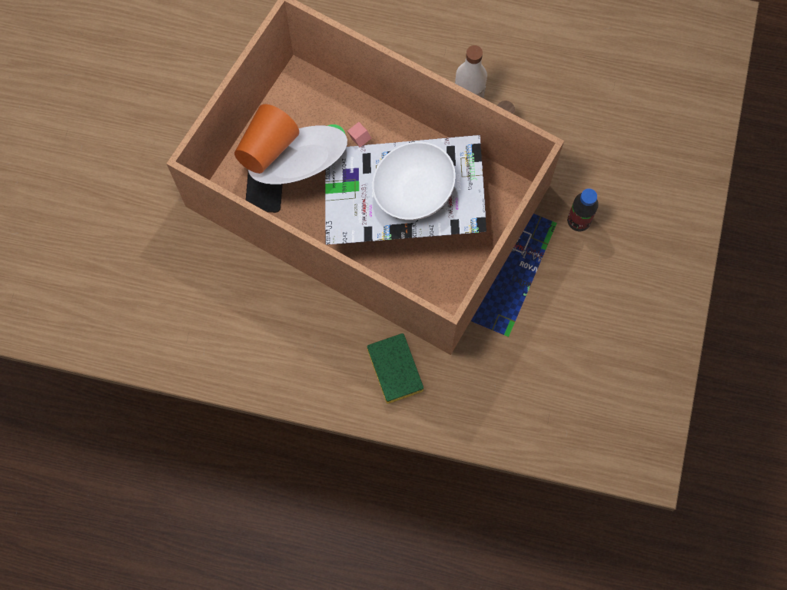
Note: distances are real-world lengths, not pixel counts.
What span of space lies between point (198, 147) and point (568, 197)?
0.728m

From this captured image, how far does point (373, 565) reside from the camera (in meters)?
3.003

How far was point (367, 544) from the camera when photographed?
3.017 metres

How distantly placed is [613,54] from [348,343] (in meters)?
0.813

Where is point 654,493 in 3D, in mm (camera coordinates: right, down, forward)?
(481, 366, 2318)

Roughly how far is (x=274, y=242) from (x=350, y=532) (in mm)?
959

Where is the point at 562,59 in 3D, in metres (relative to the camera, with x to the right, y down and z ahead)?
(0.347, -0.482, 2.570)

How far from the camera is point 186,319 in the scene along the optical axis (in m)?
2.412

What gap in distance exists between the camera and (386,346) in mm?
2368

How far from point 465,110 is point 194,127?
1.658ft

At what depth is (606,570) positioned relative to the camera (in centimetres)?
300.0

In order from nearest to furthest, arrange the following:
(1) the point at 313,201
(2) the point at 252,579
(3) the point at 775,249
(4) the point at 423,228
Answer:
(4) the point at 423,228, (1) the point at 313,201, (2) the point at 252,579, (3) the point at 775,249

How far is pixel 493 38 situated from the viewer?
2584 mm

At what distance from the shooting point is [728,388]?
3.127 metres

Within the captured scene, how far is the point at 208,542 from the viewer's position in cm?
301.8

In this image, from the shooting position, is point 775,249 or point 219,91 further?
point 775,249

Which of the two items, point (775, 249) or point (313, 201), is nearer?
point (313, 201)
